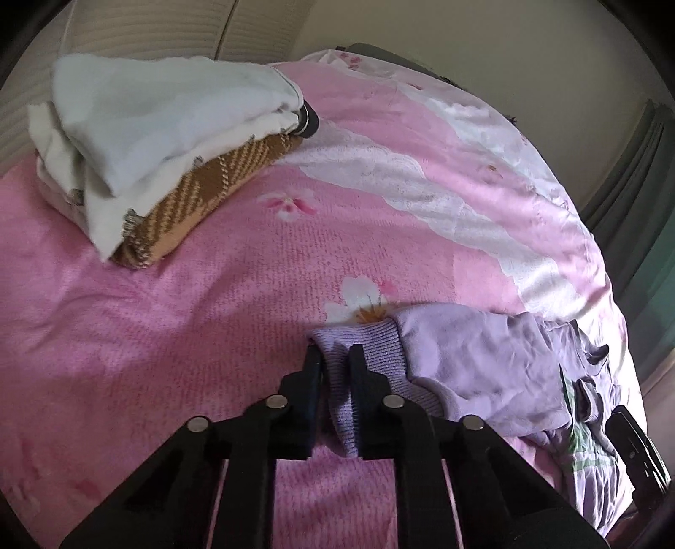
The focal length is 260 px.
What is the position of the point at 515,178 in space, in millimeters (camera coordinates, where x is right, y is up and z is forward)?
(418, 247, 446)

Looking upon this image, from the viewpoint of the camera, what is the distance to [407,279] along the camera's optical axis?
181 millimetres

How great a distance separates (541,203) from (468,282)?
0.469m

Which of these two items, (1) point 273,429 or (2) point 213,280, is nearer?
(1) point 273,429

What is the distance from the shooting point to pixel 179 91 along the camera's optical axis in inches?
4.01

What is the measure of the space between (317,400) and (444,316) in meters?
0.114

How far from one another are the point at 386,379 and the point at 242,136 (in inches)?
6.92

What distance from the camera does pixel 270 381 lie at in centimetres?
11.9

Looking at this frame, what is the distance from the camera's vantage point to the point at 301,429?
70 millimetres

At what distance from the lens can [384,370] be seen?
12.7 cm

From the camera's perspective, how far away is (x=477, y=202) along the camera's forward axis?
1.121 feet

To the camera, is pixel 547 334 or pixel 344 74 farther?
pixel 344 74

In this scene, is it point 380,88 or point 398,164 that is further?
point 380,88

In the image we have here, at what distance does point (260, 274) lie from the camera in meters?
0.157

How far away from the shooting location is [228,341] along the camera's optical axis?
5.11 inches

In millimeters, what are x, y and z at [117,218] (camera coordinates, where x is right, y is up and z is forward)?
(-106, 33, 91)

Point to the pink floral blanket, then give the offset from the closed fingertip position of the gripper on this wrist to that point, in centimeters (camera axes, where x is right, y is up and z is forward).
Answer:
(211, 317), offset (-7.0, 1.7, 0.8)

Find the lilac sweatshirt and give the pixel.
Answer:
(485, 359)

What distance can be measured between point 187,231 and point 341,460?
169mm
